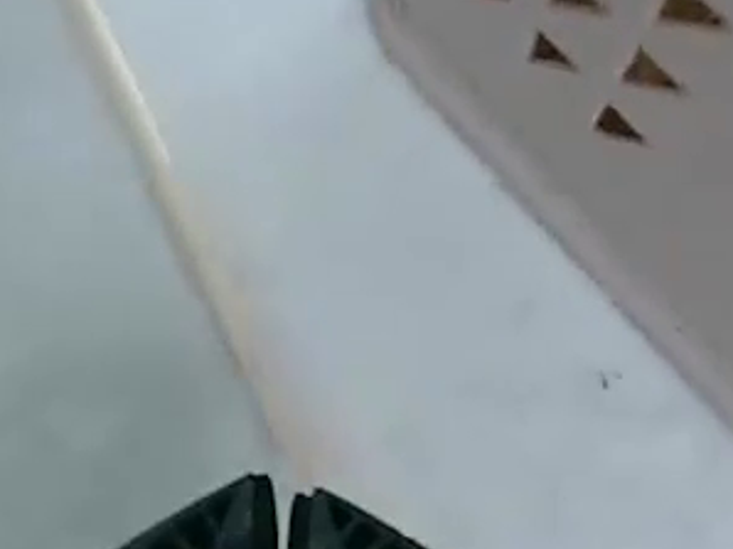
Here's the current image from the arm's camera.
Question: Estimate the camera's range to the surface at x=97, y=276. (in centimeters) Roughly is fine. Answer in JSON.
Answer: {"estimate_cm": 20}

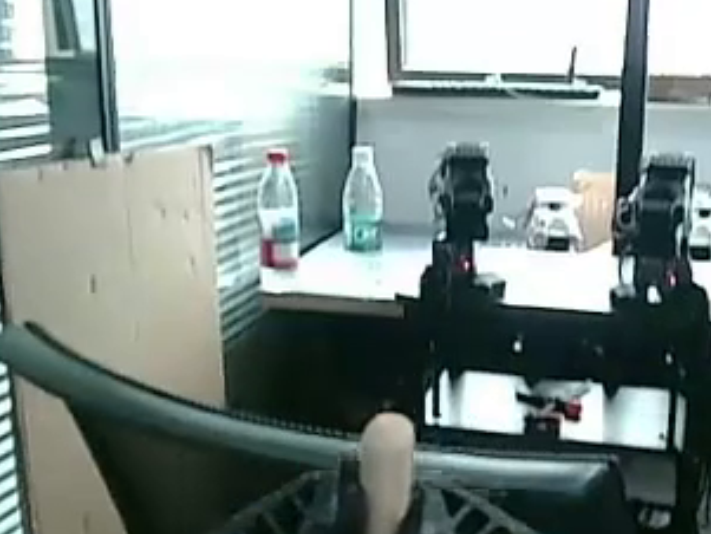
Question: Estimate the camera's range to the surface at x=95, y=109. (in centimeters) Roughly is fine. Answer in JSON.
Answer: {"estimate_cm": 119}

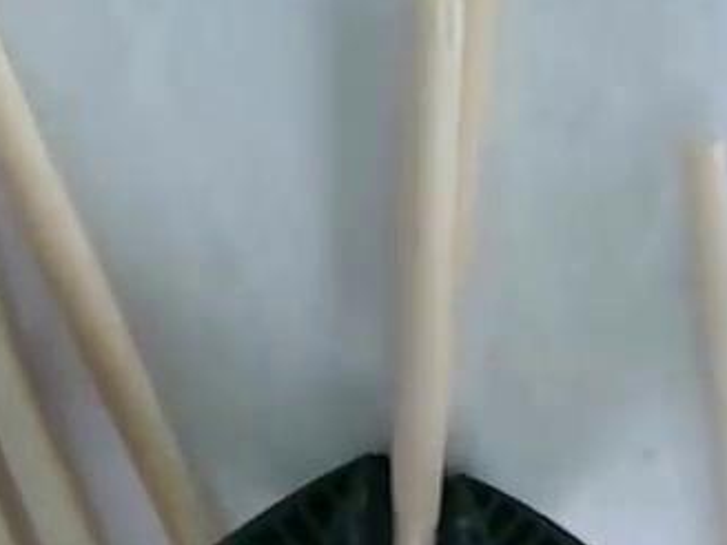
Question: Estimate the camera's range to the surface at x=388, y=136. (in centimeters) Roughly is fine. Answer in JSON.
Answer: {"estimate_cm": 12}

